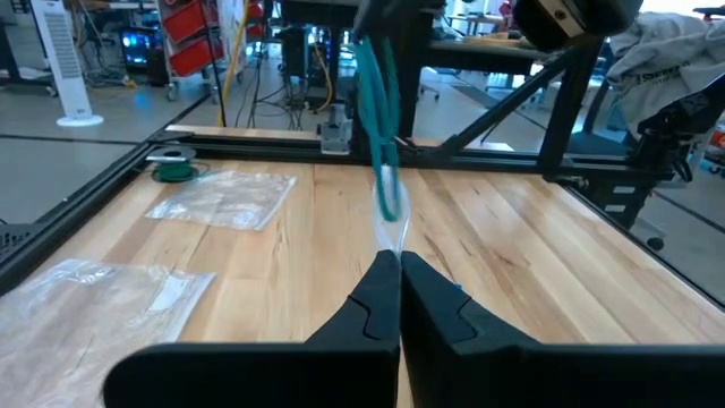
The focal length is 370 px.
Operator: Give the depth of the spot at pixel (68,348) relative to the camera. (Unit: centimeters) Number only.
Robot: 28.6
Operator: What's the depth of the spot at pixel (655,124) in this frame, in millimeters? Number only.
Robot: 713
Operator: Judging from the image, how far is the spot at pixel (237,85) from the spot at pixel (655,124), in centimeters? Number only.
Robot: 351.3
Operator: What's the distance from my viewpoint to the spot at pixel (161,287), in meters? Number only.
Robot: 0.355
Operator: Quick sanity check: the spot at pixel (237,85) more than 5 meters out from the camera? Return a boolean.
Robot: false
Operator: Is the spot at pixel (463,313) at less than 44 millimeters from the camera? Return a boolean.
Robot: false
